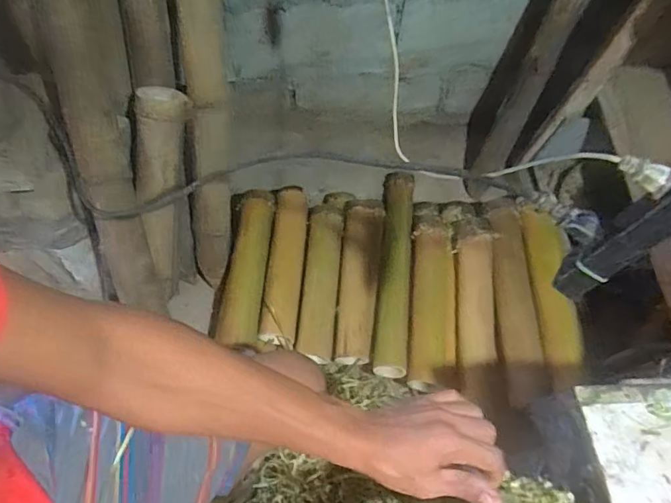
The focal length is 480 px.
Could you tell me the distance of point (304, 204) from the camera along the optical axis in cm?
100.4

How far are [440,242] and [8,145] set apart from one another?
2.576ft

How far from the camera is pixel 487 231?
988 mm

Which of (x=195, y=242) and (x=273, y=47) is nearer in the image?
(x=195, y=242)

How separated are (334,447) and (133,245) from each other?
49.6cm

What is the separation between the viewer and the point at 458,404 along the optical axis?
0.46 m

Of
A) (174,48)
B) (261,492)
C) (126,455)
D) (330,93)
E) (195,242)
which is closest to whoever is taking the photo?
(126,455)

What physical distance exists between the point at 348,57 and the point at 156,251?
23.46 inches

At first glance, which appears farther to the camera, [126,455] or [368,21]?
[368,21]

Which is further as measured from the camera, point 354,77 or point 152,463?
point 354,77

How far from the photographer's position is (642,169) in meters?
0.35

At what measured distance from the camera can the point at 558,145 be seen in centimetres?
110.0

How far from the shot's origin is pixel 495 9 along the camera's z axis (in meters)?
1.04

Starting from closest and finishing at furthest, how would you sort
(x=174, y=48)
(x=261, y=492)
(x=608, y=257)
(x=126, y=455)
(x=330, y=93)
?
1. (x=608, y=257)
2. (x=126, y=455)
3. (x=174, y=48)
4. (x=261, y=492)
5. (x=330, y=93)

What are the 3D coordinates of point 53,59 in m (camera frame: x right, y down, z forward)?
(-0.378, -0.257, 0.616)

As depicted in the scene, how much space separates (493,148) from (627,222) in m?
0.82

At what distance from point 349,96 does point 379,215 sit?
1.088ft

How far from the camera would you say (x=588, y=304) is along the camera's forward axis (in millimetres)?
1054

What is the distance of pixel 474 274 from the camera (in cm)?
97.7

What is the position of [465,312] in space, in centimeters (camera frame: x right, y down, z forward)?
(25.5, 12.1, 96.4)

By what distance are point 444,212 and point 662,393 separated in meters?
0.62

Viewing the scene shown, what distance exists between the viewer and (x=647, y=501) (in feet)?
1.48

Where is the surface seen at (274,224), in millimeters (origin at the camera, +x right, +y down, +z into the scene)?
(-131, -58, 1012)
